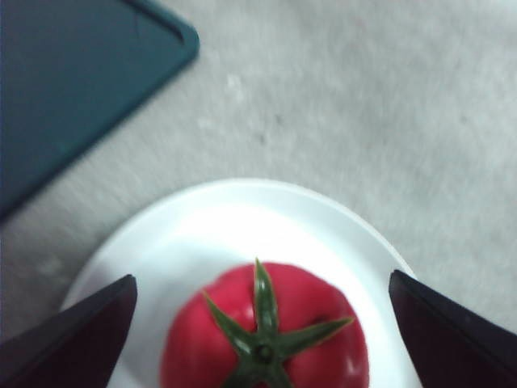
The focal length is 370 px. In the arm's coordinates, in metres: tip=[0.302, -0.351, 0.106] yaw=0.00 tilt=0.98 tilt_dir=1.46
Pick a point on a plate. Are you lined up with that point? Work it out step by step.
Plate: at (211, 228)
Spot straight below the gripper: (262, 294)
Offset right in the picture ≈ -0.021 m
Offset up in the picture ≈ 0.058 m
Picture right, in the arm's axes = (cos(yaw), sin(yaw)) = (cos(0.00), sin(0.00)) = (1.000, 0.000)
Picture up, in the arm's axes = (-sin(yaw), cos(yaw)) = (0.000, 1.000)
Move = offset right · picture right + offset up · picture up = -0.021 · (1.000, 0.000) + 0.058 · (0.000, 1.000) = (-0.021, 0.058) m
New position = tip + move = (0.302, -0.351) + (-0.021, 0.058) = (0.281, -0.293) m
Distance to move = √((-0.021)² + 0.058²) = 0.062 m
Lined up (within 0.02 m)? 0.062 ≥ 0.02, so no
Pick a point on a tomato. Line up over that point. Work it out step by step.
Tomato: at (283, 329)
Spot straight below the gripper: (262, 294)
Offset right in the picture ≈ 0.007 m
Offset up in the picture ≈ -0.011 m
Picture right, in the arm's axes = (cos(yaw), sin(yaw)) = (cos(0.00), sin(0.00)) = (1.000, 0.000)
Picture up, in the arm's axes = (-sin(yaw), cos(yaw)) = (0.000, 1.000)
Move = offset right · picture right + offset up · picture up = 0.007 · (1.000, 0.000) + (-0.011) · (0.000, 1.000) = (0.007, -0.011) m
New position = tip + move = (0.302, -0.351) + (0.007, -0.011) = (0.309, -0.362) m
Distance to move = √(0.007² + (-0.011)²) = 0.013 m
Lined up to begin with (within 0.02 m)? 0.013 < 0.02, so yes
